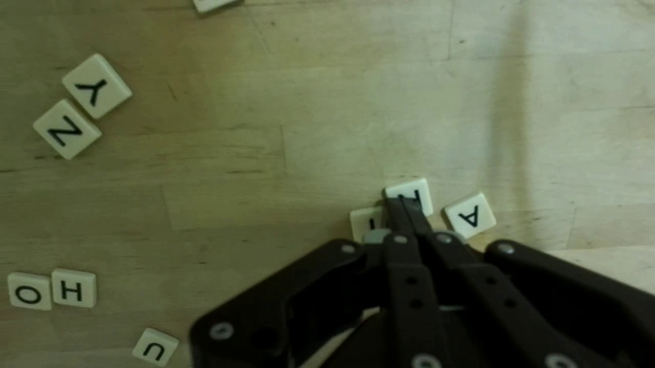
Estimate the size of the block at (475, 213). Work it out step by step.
True size ≈ 2.1 cm
Opposite edges: (449, 226), (490, 207)
Size in pixels = √((490 - 449)² + (226 - 207)²) = 45 px
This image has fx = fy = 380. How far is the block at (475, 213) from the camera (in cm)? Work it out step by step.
Depth = focal length × true size / size in pixels = 380 × 2.1 / 45 = 17.7 cm
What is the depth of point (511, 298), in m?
0.09
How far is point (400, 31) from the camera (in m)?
0.15
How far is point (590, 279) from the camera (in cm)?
10.5
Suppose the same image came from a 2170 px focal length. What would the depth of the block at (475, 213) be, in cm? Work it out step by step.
Depth = focal length × true size / size in pixels = 2170 × 2.1 / 45 = 101.3 cm
